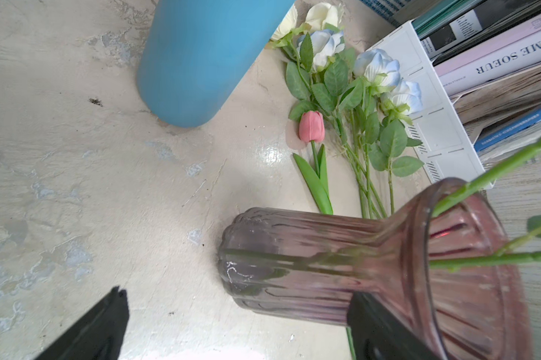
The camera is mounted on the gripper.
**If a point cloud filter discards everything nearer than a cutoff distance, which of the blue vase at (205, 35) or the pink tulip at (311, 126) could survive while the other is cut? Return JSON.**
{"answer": "the pink tulip"}

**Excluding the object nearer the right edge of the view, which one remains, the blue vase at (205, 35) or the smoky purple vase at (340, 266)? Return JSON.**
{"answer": "the blue vase"}

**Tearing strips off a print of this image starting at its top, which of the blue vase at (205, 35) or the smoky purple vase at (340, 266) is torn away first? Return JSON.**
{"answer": "the blue vase"}

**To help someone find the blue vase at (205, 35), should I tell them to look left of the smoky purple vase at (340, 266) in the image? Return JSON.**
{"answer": "yes"}

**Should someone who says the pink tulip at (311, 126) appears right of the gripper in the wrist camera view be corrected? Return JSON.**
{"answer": "no"}

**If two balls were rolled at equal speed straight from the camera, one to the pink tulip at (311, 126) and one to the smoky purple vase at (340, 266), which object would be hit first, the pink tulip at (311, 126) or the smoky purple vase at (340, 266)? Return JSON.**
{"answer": "the smoky purple vase"}

